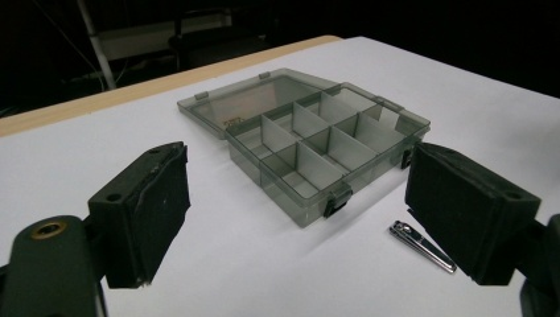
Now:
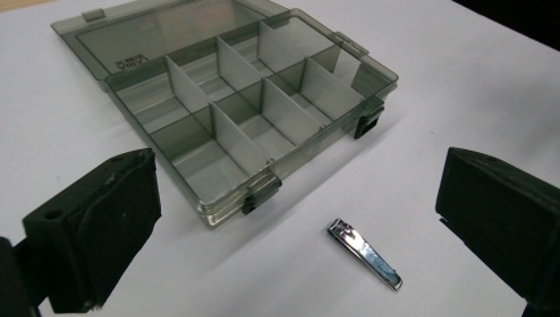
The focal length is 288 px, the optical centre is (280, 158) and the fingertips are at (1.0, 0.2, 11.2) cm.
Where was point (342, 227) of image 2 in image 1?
[401, 225]
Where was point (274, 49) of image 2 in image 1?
[332, 110]
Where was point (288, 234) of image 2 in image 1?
[360, 232]
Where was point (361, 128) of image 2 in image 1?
[406, 161]
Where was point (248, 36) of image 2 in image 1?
[313, 102]
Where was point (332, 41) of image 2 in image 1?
[375, 102]
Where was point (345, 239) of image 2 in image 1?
[405, 234]
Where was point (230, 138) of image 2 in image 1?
[311, 166]
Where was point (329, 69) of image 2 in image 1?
[376, 119]
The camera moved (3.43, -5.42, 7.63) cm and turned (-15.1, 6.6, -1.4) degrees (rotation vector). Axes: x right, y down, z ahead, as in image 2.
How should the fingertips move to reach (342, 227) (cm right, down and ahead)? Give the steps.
Same point in image 1: (401, 225)
Lens distortion: small
Corrected for the turn = (401, 225) rotated by (15.1, -6.6, 1.4) degrees = (360, 149)
Parallax in y = 149 - 227 = -78 px
Pixels from centre = 149 - 158 = -9 px
Depth = (focal length * move down - pixels from centre * move ahead) / parallax = (288 * (-5.42) - (-9) * 7.63) / (-78) = (-1560.96 - (-68.67)) / (-78) = -1492.29 / (-78) = 19.1 cm
Right of the camera = (x - centre x) * depth / focal length = (342 - 280) * 19.1 / 288 = 4.1 cm
Down from the camera = (y - centre y) * depth / focal length = (227 - 158) * 19.1 / 288 = 4.6 cm
From the fingertips = (right, down, depth) - fingertips = (4.1, 4.6, 19.1) - (1.0, 0.2, 11.2) = (3.1, 4.4, 7.9) cm
Would closing now pinch that exact spot? no
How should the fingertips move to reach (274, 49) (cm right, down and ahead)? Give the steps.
Same point in image 1: (332, 110)
Lens distortion: small
Corrected for the turn = (332, 110) rotated by (15.1, -6.6, 1.4) degrees = (303, 29)
Parallax in x = 303 - 274 = 29 px
Pixels from centre = 303 - 280 = 23 px
Depth = (focal length * move right - pixels from centre * move ahead) / parallax = (288 * 3.43 - 23 * 7.63) / 29 = (987.84 - 175.49) / 29 = 812.35 / 29 = 28.0 cm
Right of the camera = (x - centre x) * depth / focal length = (274 - 280) * 28.0 / 288 = -0.6 cm
Down from the camera = (y - centre y) * depth / focal length = (49 - 158) * 28.0 / 288 = -10.6 cm
From the fingertips = (right, down, depth) - fingertips = (-0.6, -10.6, 28.0) - (1.0, 0.2, 11.2) = (-1.6, -10.8, 16.8) cm
Would closing now pinch that exact spot? no
